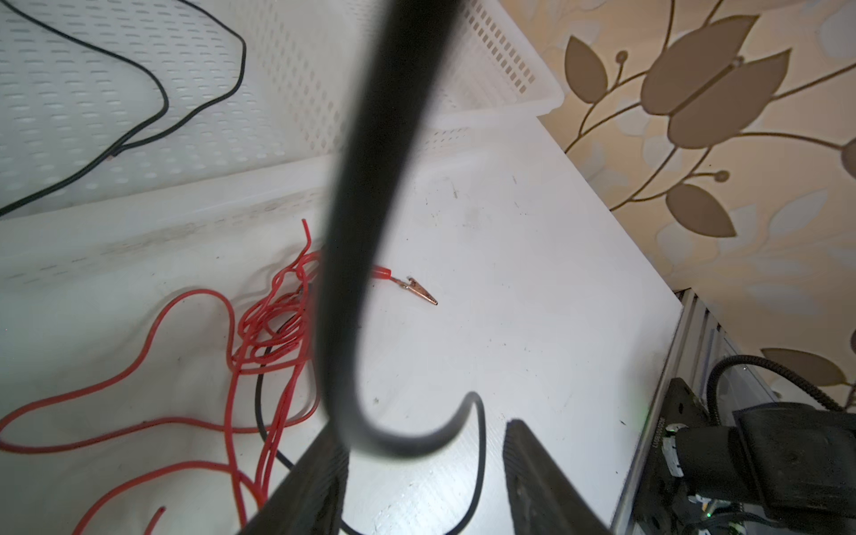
Find: distance between gripper tips and the copper clip. -> Approx. 18.9 centimetres.
